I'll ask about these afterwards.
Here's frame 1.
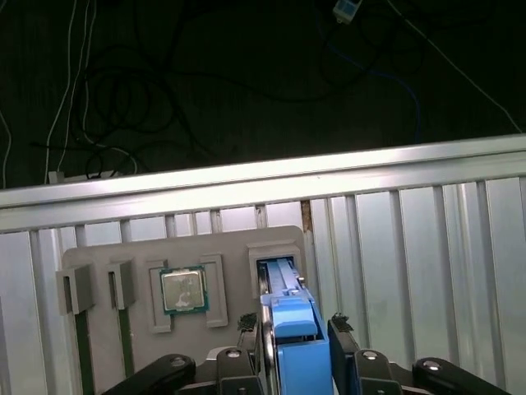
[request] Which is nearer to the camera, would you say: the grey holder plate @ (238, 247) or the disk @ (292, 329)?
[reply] It's the disk.
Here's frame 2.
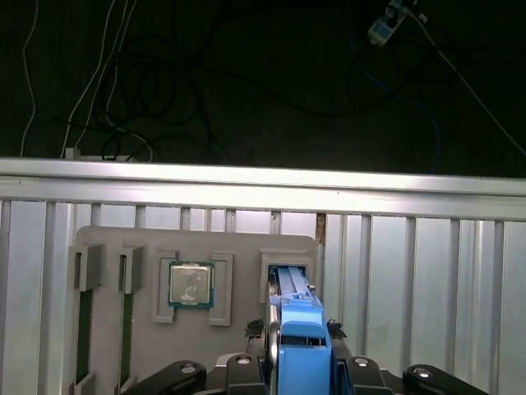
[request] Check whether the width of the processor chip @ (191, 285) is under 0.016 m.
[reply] No
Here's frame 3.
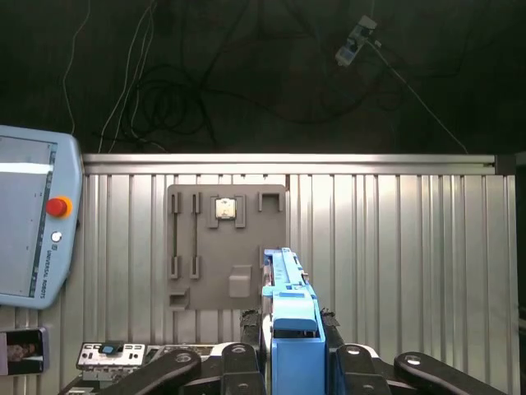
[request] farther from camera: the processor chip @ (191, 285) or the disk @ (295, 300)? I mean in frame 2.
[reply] The processor chip sits farther back.
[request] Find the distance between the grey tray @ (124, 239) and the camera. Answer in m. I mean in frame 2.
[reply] Its depth is about 0.276 m.
